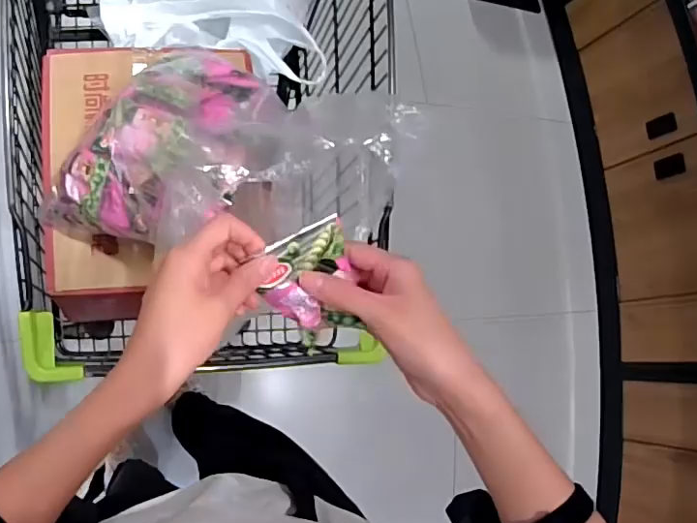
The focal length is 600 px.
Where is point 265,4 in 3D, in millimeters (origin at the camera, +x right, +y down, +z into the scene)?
(-121, -433, 932)

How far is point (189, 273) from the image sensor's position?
335 mm

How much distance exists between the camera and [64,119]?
2.252 ft

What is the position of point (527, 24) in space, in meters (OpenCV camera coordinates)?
(0.713, -0.882, 2.061)

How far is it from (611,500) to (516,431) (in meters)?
1.790

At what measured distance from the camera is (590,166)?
77.59 inches

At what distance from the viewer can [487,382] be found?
356mm

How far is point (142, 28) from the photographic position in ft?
2.650

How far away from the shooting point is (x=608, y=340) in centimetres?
189.5

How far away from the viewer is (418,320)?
36.1 centimetres

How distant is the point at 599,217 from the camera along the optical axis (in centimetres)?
194.7

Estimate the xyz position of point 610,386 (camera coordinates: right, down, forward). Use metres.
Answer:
(0.885, 0.383, 1.807)

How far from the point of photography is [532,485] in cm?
34.7
